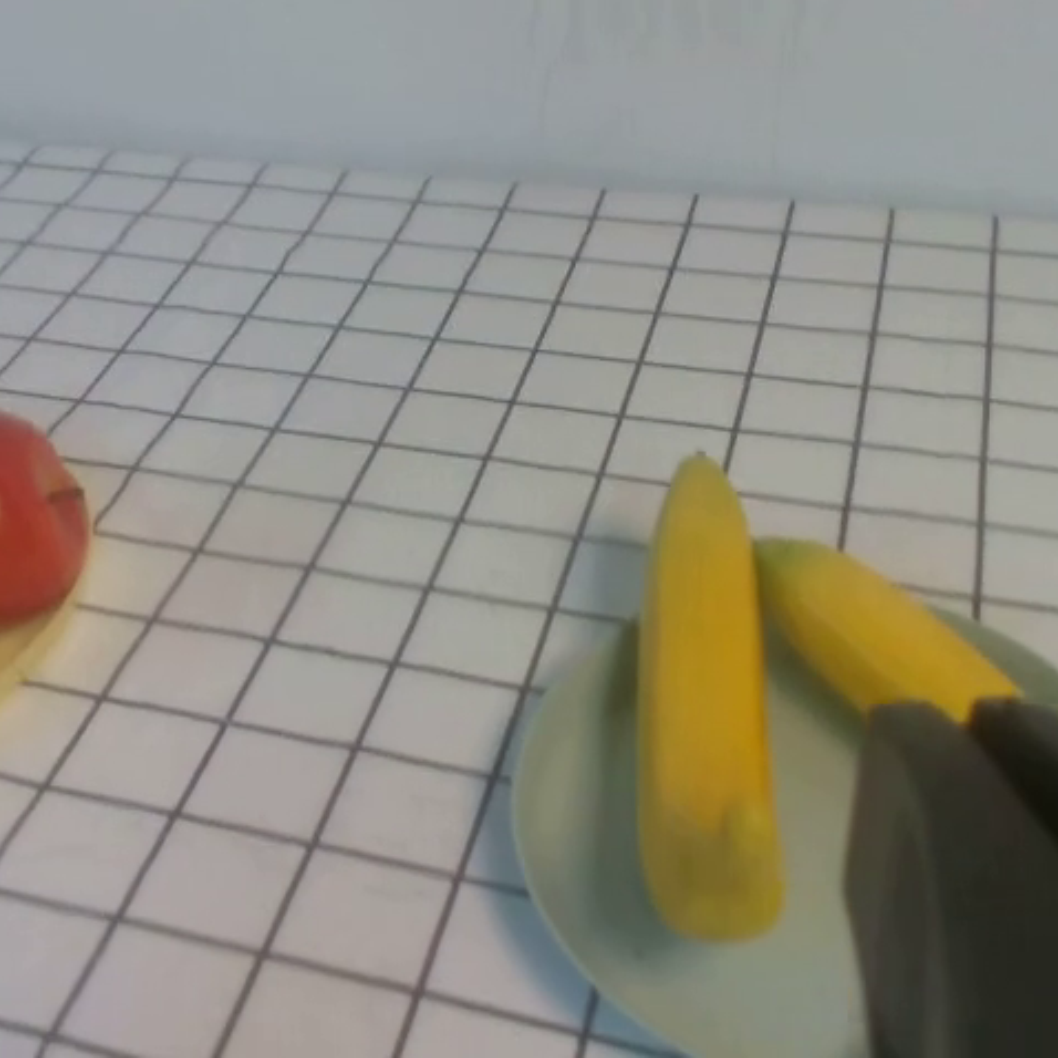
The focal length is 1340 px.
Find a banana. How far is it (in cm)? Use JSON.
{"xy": [711, 853], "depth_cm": 33.7}
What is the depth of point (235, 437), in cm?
59.8
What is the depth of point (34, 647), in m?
0.49
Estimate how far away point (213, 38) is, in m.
0.73
